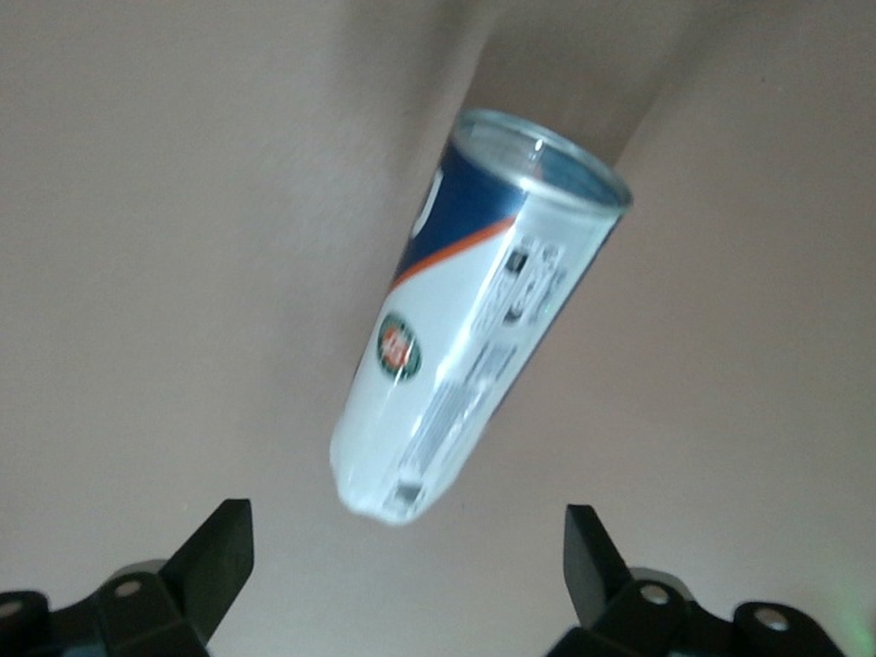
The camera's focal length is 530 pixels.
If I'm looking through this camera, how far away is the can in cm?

The can sits about 17.8 cm away.

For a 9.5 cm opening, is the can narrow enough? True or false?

True

